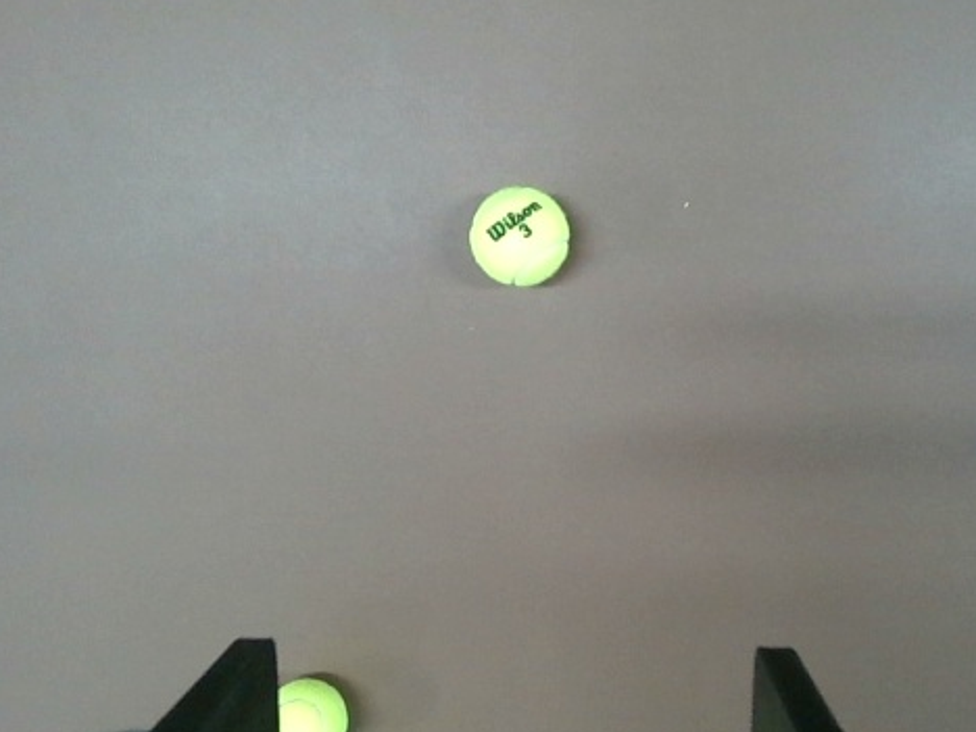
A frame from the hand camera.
Distance of the ball at (522,230) from the gripper fingertips (cm)?
41
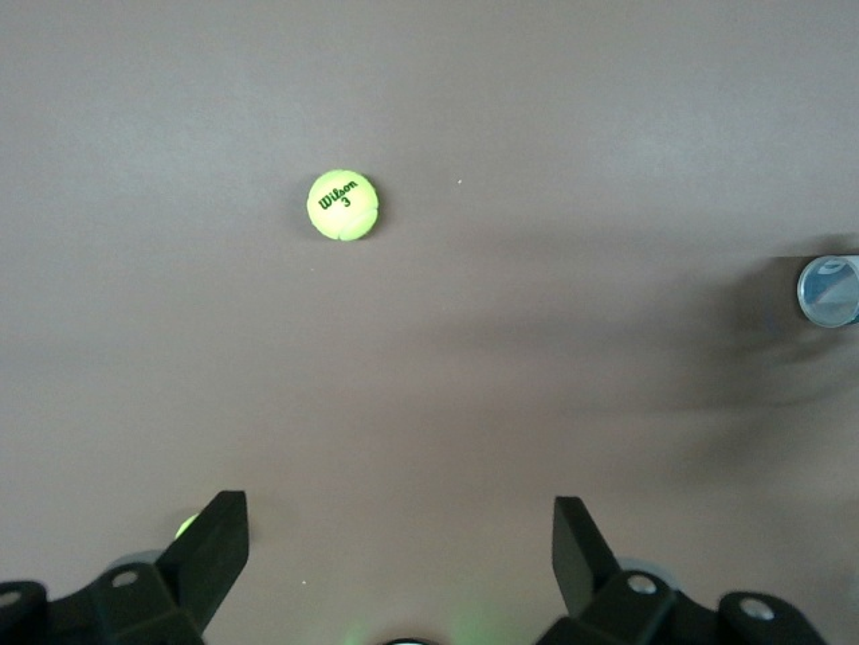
Distance of the ball at (341,200) from the gripper fingertips (cm)?
38
